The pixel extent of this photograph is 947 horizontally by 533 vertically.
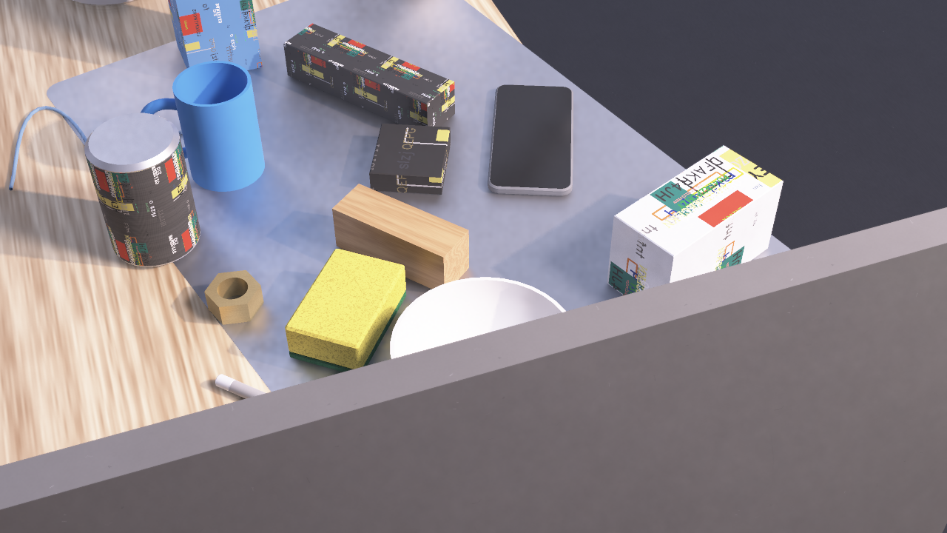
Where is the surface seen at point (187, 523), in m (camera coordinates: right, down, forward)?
(-0.113, 0.102, 0.471)

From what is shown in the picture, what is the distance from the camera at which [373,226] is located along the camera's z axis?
3.170 ft

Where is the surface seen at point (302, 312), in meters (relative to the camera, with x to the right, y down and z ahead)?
(-0.131, 0.035, 0.908)

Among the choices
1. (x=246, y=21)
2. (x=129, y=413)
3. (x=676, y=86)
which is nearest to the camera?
(x=129, y=413)

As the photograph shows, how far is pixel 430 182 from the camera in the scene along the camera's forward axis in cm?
104.9

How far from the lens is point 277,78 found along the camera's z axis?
3.889 feet

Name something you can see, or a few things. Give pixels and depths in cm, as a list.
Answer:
- box [410,158]: 106.1 cm

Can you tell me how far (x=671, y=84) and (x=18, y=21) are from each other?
1327 millimetres

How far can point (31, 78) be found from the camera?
1187 mm

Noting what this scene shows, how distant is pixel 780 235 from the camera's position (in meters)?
1.96

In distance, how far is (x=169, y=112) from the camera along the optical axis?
45.15 inches

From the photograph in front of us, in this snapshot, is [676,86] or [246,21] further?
[676,86]

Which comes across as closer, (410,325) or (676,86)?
(410,325)

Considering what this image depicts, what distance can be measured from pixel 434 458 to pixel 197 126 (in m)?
0.59

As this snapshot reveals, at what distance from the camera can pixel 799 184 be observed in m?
2.06

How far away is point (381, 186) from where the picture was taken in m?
1.06

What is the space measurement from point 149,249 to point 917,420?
616 mm

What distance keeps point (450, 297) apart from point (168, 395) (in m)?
0.22
